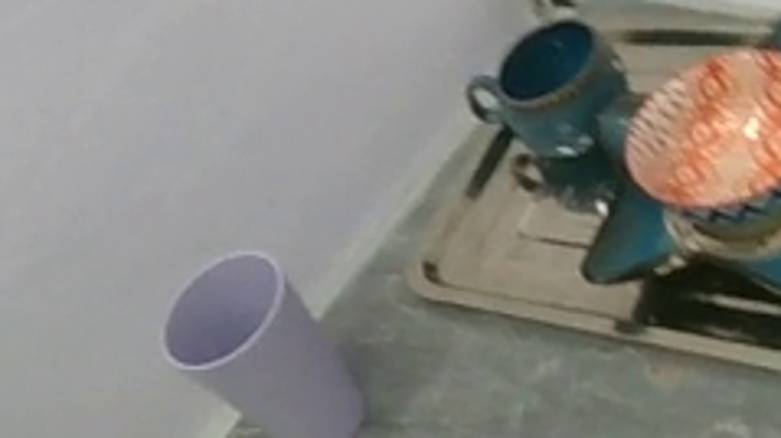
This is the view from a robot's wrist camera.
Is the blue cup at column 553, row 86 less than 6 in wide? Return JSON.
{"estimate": true}

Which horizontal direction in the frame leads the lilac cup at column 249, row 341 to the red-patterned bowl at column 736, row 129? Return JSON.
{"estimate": "right"}

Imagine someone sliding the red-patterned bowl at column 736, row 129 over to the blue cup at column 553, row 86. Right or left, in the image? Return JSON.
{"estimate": "left"}

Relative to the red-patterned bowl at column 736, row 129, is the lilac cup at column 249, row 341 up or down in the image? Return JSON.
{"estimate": "down"}

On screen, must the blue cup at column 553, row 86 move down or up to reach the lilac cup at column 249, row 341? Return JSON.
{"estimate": "down"}

